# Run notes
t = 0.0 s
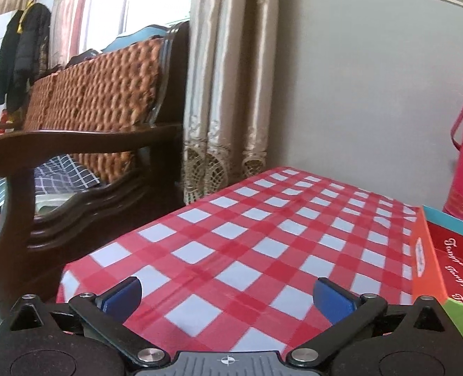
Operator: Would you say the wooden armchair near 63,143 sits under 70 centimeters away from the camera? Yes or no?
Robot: yes
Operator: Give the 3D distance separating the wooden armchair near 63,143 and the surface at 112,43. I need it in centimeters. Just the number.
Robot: 73.5
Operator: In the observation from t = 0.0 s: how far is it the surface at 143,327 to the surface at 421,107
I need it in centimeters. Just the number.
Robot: 65.0
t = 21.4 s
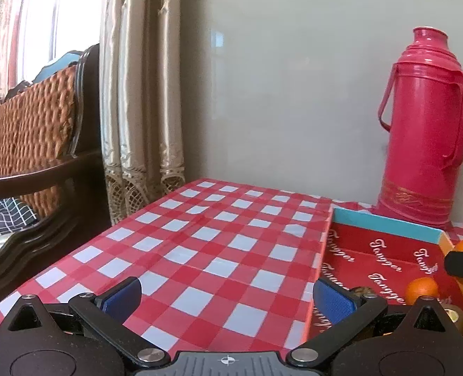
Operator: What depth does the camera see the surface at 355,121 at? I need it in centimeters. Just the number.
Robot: 49.5
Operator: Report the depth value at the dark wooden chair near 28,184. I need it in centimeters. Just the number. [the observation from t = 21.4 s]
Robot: 45.7
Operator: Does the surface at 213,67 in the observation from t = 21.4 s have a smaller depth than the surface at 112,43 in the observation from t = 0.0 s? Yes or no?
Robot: yes
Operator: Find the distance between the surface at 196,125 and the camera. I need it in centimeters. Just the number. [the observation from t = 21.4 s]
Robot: 65.6
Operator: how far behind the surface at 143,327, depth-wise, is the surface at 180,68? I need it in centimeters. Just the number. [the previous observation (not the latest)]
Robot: 52.0
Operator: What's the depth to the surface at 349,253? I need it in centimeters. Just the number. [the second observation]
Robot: 32.0
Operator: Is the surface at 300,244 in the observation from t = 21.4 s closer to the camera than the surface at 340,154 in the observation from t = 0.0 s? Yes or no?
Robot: yes
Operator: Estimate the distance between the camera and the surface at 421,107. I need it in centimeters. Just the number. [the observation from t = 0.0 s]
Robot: 46.3
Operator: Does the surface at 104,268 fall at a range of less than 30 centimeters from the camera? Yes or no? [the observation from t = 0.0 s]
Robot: yes
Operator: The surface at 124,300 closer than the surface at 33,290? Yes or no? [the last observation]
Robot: yes
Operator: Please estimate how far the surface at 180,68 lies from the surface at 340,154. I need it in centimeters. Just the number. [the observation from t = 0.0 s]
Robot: 48.9
